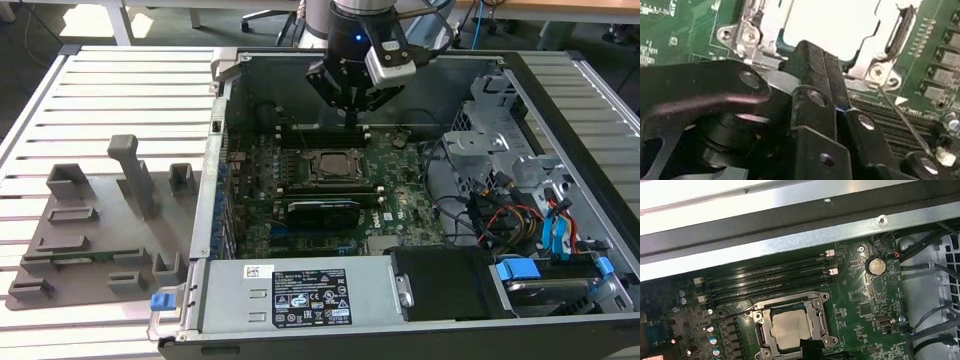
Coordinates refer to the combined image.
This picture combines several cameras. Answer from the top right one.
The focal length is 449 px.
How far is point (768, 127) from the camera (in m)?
0.112
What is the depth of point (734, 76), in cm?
11.0
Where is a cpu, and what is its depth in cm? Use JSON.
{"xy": [834, 9], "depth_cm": 22.3}
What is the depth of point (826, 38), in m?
0.230
